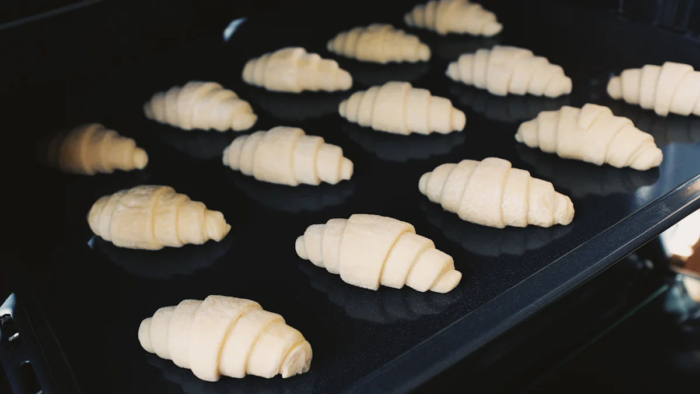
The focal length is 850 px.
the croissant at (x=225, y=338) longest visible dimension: 10.5 centimeters
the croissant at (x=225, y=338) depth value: 51.3 centimeters
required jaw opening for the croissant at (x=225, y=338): 5.2 centimeters
